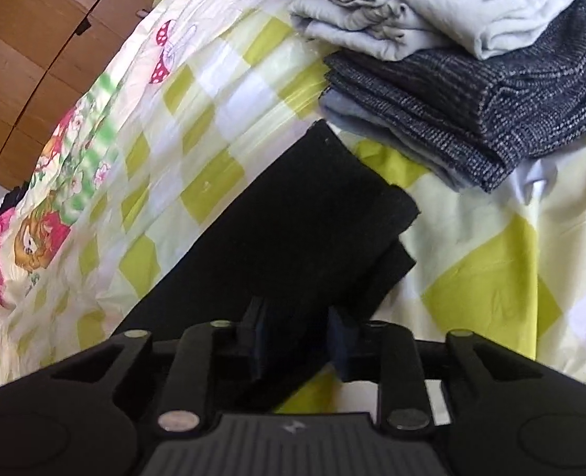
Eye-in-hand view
Relative to the camera, the point at (517, 331) sits at a depth of 0.119 m.
Between the point at (322, 134) and the point at (146, 354), the one that comes first in depth is the point at (146, 354).
In this image, the depth of the point at (266, 0) is roughly 0.390 m.
In camera coordinates, the point at (263, 130) has a depth of 0.280 m.
The real-world distance between the point at (517, 331) and the point at (516, 238) is approximately 0.039 m.
The point at (516, 238) has a depth from the camera of 0.137 m.
Looking through the camera, the point at (158, 362) is about 0.084 m away.
